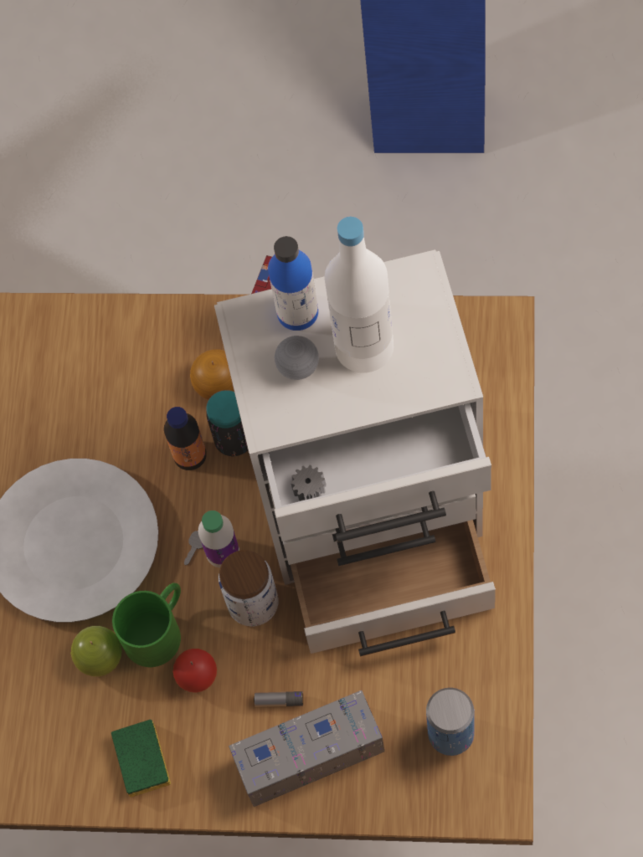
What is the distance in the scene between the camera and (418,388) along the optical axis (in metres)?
2.46

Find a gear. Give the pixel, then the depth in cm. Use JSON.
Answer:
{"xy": [308, 483], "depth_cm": 251.7}

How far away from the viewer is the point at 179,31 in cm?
426.4

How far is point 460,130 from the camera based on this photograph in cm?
399.8

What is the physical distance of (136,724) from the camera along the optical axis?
2785 millimetres

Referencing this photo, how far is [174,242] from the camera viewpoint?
4.04 m

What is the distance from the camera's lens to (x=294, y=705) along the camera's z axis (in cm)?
279.6

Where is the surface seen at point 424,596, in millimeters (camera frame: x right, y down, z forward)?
(151, 247, 2848)

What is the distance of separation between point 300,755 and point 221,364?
0.63m

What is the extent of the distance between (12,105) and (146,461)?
149.7 centimetres

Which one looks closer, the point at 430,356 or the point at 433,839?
the point at 430,356

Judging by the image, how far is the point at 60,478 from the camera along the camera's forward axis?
297.0 centimetres

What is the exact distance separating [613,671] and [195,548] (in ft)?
3.37

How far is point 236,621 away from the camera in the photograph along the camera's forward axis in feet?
9.40

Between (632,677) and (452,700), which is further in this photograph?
(632,677)

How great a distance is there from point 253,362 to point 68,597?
23.46 inches

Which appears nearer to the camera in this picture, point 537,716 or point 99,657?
point 99,657

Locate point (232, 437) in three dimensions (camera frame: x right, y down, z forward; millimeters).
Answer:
(-134, 13, 2908)
